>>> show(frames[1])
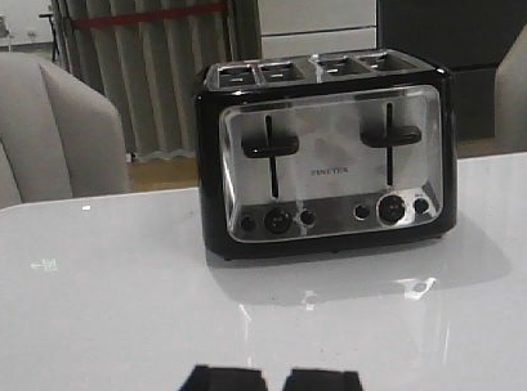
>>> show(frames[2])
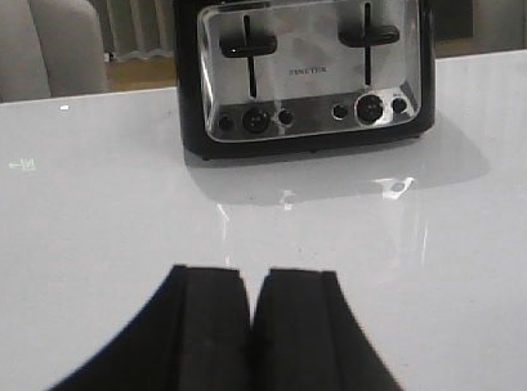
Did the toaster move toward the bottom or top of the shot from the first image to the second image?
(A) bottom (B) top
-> (B) top
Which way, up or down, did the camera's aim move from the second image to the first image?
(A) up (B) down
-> (A) up
